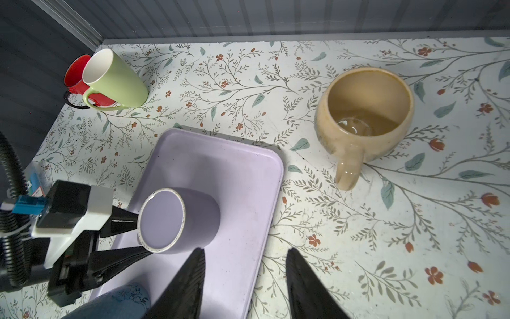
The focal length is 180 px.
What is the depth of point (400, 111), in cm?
19.6
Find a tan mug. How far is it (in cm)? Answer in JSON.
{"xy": [365, 109], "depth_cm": 24.9}
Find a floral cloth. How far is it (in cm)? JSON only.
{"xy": [402, 243], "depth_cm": 21.7}
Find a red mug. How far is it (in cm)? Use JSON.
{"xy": [77, 87], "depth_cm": 40.5}
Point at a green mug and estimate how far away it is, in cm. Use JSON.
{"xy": [110, 78], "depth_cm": 35.7}
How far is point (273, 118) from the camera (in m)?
0.322
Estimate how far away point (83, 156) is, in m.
0.452
